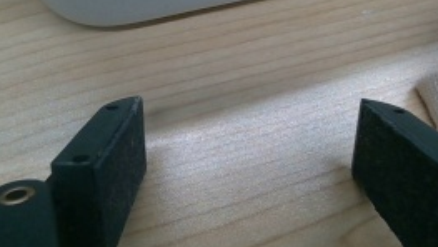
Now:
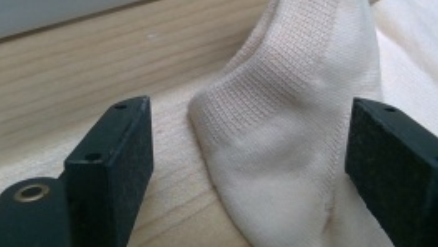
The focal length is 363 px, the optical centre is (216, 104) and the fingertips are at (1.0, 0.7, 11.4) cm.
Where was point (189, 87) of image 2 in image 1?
[412, 64]
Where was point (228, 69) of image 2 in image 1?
out of view
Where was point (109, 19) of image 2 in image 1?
out of view
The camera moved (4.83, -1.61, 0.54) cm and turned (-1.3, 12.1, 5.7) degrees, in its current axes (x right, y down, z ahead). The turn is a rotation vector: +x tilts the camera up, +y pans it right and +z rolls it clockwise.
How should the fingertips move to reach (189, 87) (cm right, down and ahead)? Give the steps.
Same point in image 1: (412, 64)
Lens distortion: small
Corrected for the turn = (412, 64) rotated by (1.3, -12.1, -5.7) degrees = (318, 45)
Parallax in x = 318 - 189 = 129 px
Pixels from centre = 318 - 216 = 102 px
Depth = (focal length * move right - pixels from centre * move ahead) / parallax = (363 * 4.83 - 102 * 0.54) / 129 = (1753.29 - 55.08) / 129 = 1698.21 / 129 = 13.2 cm
Right of the camera = (x - centre x) * depth / focal length = (189 - 216) * 13.2 / 363 = -1.0 cm
Down from the camera = (y - centre y) * depth / focal length = (87 - 104) * 13.2 / 363 = -0.6 cm
From the fingertips = (right, down, depth) - fingertips = (-1.0, -0.6, 13.2) - (1.0, 0.7, 11.4) = (-2.0, -1.3, 1.8) cm
Would closing now pinch that exact spot? no
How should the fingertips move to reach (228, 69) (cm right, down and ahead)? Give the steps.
Same point in image 1: out of view, so can't triangulate
Estimated depth ~ 11.9 cm
Right of the camera = (x - centre x) * depth / focal length = (228 - 216) * 11.9 / 363 = 0.4 cm
Down from the camera = (y - centre y) * depth / focal length = (69 - 104) * 11.9 / 363 = -1.1 cm
From the fingertips = (right, down, depth) - fingertips = (0.4, -1.1, 11.9) - (1.0, 0.7, 11.4) = (-0.6, -1.8, 0.5) cm
Would closing now pinch that exact spot? maybe
